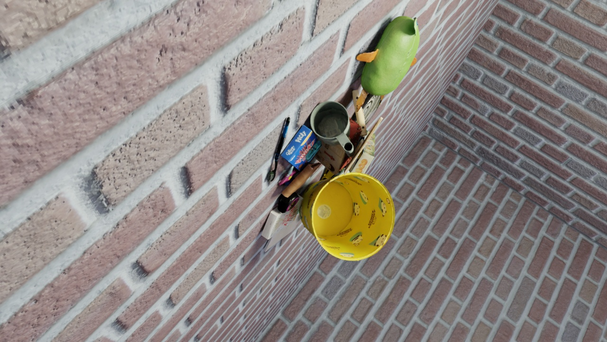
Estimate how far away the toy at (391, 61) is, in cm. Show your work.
Opposite edges: (418, 25), (360, 85)
Actual size parallel to the image plane ≈ 19.8 cm
Size in pixels = sqrt((418 - 360)^2 + (85 - 25)^2) = 83 px
Focal length ≈ 440 px
Depth = focal length * actual size / size in pixels = 440 * 19.8 / 83 = 105.0 cm
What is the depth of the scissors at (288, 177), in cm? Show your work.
Opposite edges: (294, 166), (279, 185)
Actual size parallel to the image plane ≈ 5.5 cm
Size in pixels = sqrt((294 - 279)^2 + (185 - 166)^2) = 24 px
Depth = focal length * actual size / size in pixels = 440 * 5.5 / 24 = 100.8 cm
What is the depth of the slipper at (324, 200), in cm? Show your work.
Opposite edges: (337, 175), (337, 234)
Actual size parallel to the image plane ≈ 20.2 cm
Size in pixels = 234 - 175 = 59 px
Depth = focal length * actual size / size in pixels = 440 * 20.2 / 59 = 150.6 cm
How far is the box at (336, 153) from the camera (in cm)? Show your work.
Opposite edges: (359, 126), (322, 164)
Actual size parallel to the image plane ≈ 13.8 cm
Size in pixels = sqrt((359 - 322)^2 + (164 - 126)^2) = 53 px
Depth = focal length * actual size / size in pixels = 440 * 13.8 / 53 = 114.6 cm
